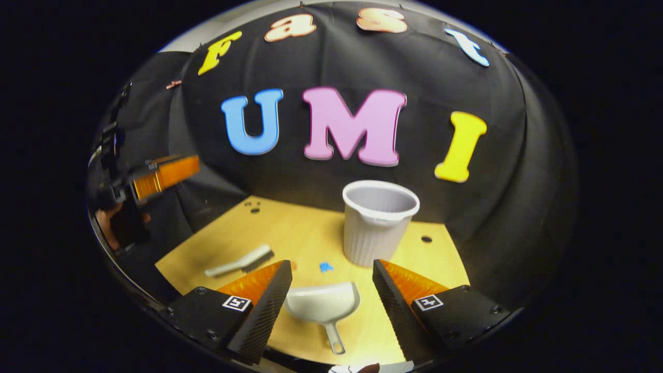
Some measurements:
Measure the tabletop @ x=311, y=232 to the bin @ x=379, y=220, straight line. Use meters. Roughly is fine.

0.36 m

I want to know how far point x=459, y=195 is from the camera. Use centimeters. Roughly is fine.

56 cm

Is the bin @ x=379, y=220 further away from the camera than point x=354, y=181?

nope

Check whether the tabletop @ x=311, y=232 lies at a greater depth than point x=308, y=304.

yep

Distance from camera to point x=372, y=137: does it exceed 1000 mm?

nope

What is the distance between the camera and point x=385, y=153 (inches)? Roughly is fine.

22 in

